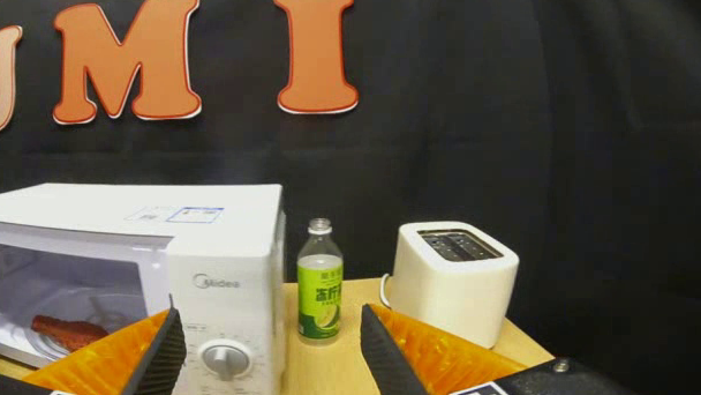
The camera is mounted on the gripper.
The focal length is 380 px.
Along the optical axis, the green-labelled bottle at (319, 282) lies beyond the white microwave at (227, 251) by 21.2 centimeters.
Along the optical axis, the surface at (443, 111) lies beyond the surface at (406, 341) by 65.6 centimeters.
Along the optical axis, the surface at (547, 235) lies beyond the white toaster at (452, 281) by 42.2 centimeters.
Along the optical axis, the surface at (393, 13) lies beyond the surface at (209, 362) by 45.8 centimeters.
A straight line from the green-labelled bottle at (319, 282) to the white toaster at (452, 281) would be 17.1 centimeters long.
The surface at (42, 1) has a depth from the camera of 54.9 centimeters.
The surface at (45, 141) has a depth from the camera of 63.1 centimeters.
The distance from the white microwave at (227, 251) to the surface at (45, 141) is 72.8 centimeters.
